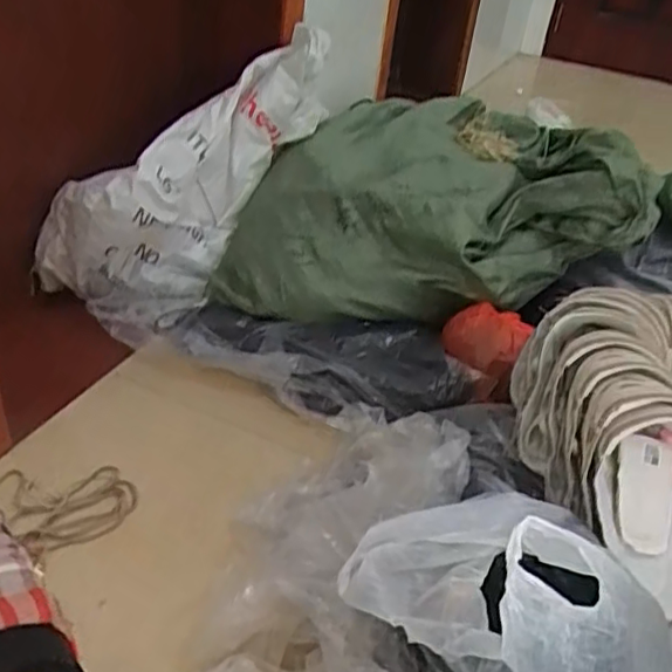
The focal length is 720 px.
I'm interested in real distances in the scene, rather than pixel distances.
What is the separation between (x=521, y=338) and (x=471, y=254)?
173 mm

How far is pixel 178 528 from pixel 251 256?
553 mm

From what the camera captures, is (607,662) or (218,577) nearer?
(607,662)

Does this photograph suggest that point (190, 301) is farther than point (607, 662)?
Yes

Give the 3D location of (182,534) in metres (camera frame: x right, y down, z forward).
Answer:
(-0.231, 0.298, 1.077)

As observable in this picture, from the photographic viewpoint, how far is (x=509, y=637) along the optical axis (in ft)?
1.634

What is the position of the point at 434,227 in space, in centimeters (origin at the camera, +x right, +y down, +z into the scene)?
(17.4, -19.0, 126.0)

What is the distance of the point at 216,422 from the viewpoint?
1220 mm

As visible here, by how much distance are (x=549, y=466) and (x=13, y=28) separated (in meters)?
1.465

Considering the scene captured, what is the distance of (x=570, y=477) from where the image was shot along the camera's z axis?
0.836m

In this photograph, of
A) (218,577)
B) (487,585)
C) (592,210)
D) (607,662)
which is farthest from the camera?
(592,210)

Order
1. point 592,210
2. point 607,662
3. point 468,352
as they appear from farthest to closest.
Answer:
point 592,210 → point 468,352 → point 607,662

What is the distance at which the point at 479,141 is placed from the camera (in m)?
1.524

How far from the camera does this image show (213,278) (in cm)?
136.6

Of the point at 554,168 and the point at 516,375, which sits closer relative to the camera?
the point at 516,375

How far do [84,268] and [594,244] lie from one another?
0.947 meters

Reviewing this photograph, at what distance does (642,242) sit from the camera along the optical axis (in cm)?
134.0

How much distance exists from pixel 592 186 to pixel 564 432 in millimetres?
603

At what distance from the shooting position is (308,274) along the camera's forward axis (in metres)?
1.348

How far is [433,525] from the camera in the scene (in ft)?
2.348

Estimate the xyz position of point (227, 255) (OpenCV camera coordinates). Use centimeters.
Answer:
(-21.7, -16.1, 143.9)

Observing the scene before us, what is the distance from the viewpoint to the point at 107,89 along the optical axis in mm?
1574

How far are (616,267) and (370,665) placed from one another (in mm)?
915
